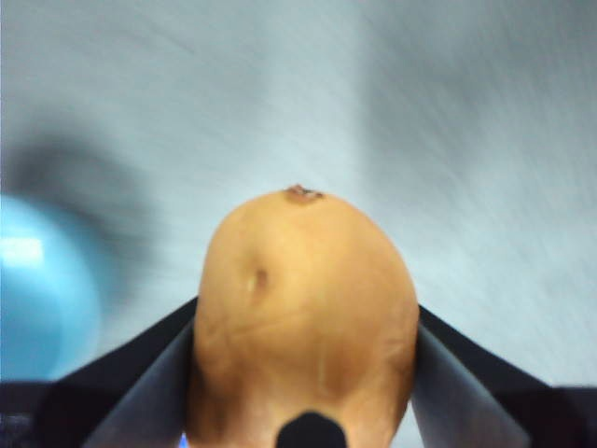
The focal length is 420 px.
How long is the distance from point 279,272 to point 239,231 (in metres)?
0.016

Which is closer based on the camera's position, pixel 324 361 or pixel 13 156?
pixel 324 361

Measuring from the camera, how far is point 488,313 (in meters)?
0.240

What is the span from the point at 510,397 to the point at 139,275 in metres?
0.249

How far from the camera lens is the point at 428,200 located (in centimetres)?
23.2

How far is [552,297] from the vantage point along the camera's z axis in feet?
0.758

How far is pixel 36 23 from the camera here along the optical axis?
0.245 metres

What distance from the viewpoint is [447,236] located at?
0.234 m

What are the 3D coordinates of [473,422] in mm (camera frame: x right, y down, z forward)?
(34, 41, 87)

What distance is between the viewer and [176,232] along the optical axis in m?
0.265

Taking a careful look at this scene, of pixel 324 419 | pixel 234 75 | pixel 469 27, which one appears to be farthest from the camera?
pixel 234 75

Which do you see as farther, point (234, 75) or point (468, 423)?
point (234, 75)

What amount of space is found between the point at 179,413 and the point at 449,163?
0.590 feet

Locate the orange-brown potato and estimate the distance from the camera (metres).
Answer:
(303, 318), 0.082 metres

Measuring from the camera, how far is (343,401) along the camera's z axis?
82 mm

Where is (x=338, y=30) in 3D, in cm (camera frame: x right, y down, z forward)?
(1.7, -9.9, 21.8)

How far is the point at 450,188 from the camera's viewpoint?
0.228 m

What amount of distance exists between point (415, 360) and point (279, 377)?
0.046 metres
